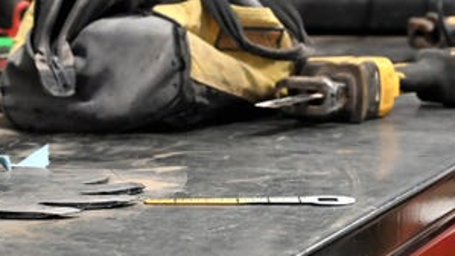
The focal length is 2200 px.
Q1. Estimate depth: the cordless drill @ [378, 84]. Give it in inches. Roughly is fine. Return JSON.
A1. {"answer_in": 87}

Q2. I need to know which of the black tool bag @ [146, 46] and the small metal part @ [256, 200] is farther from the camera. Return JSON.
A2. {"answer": "black tool bag"}

